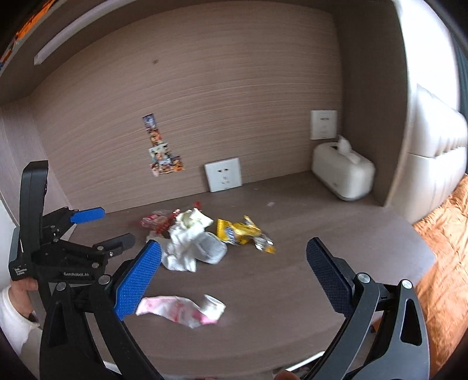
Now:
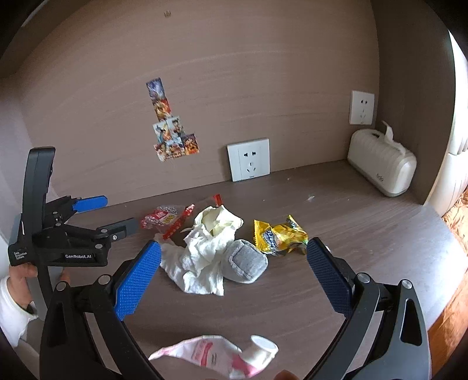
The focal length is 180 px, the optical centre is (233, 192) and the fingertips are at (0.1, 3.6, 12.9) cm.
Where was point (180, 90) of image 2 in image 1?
[168, 122]
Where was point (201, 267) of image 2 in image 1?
[180, 251]
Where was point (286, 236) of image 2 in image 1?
[242, 231]
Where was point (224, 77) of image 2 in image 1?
[201, 111]
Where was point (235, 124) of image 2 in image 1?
[211, 147]
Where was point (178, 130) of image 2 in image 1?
[168, 153]
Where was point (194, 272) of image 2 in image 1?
[175, 255]
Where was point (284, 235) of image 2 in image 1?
[241, 230]
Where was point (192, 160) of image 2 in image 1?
[179, 176]
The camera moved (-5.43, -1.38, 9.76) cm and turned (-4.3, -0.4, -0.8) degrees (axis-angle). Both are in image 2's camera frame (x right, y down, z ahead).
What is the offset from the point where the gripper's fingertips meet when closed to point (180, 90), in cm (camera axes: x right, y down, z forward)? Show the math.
Same point in image 1: (168, 122)
Lens distortion: too large to triangulate
Depth by eye: about 26.6 cm
Right of the camera: about -9.3 cm
Down from the camera: about -17.6 cm
From the fingertips = (right, down, depth) - fingertips = (-9.3, -17.6, 26.6) - (0.1, 3.6, 12.9) = (-9.4, -21.2, 13.7) cm
Between the fingers? no
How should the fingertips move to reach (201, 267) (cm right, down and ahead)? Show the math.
Same point in image 1: (180, 251)
Lens distortion: small
Without the rotation = (180, 251) rotated by (4.3, 0.4, 0.8) degrees = (182, 236)
Disparity in y = 236 - 267 = -31 px
Pixels from centre = 236 - 192 = 44 px
Depth = (focal length * move down - pixels from centre * move ahead) / disparity = (180 * (-1.38) - 44 * 9.76) / (-31) = (-248.4 - 429.44) / (-31) = -677.84 / (-31) = 21.9 cm
Right of the camera: about -4.2 cm
Down from the camera: about 9.8 cm
From the fingertips = (right, down, depth) - fingertips = (-4.2, 9.8, 21.9) - (0.1, 3.6, 12.9) = (-4.3, 6.2, 9.0) cm
Between the fingers? no
